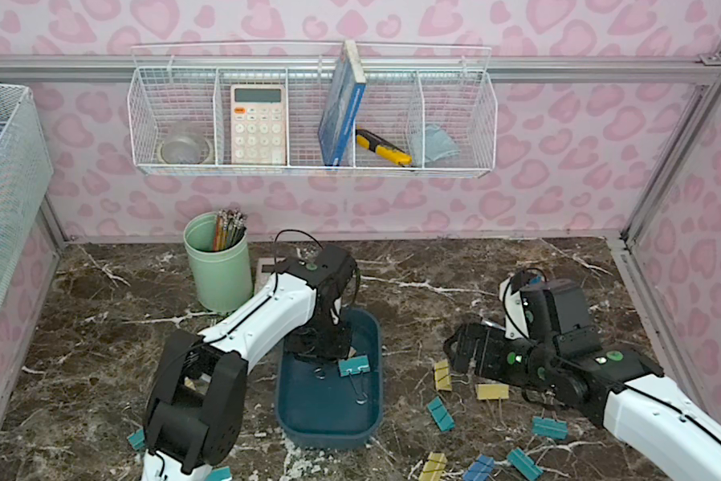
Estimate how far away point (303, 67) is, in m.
0.941
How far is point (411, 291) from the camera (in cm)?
114.8
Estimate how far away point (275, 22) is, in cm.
93.8
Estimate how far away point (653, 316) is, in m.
1.136
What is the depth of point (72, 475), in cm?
92.1
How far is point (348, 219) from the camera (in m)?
1.244
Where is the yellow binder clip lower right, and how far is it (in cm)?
(436, 462), 91.0 cm
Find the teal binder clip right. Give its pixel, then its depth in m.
(445, 419), 0.957 m
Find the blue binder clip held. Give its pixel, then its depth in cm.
(475, 474), 89.6 cm
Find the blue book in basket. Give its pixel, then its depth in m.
(341, 109), 0.892 m
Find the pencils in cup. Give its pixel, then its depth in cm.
(230, 226), 102.4 cm
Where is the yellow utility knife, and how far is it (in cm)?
(385, 148), 97.6 cm
